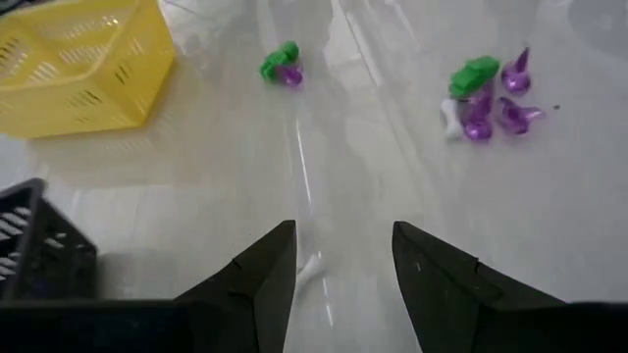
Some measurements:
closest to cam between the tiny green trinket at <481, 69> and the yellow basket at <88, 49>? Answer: The tiny green trinket
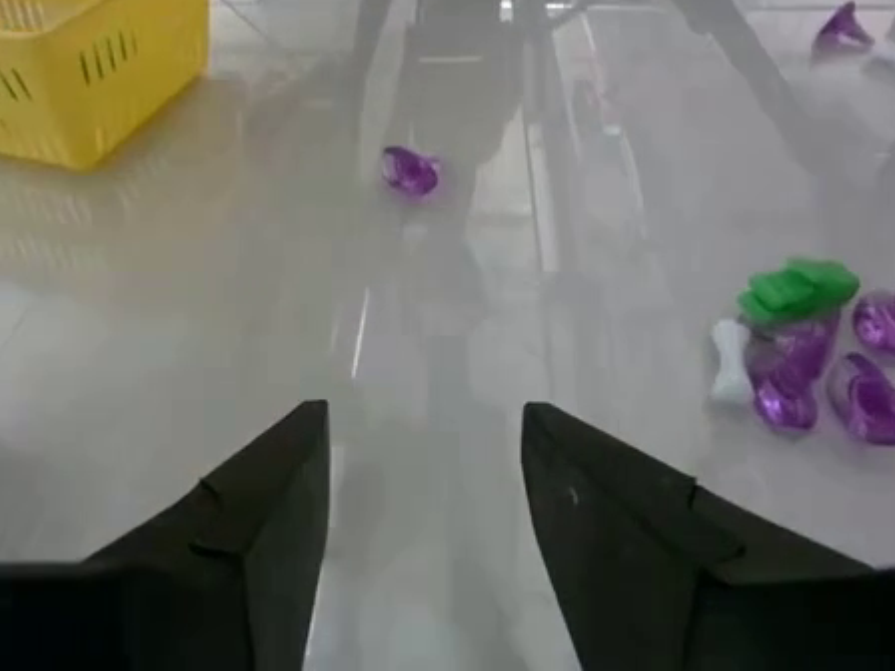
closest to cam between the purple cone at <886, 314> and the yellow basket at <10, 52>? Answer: The purple cone
